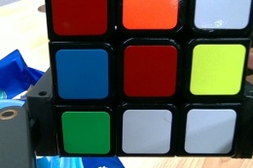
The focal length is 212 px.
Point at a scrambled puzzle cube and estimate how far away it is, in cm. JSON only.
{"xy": [148, 58], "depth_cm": 6.8}
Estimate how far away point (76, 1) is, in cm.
6.4
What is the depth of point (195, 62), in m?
0.068
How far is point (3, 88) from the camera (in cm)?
22.1
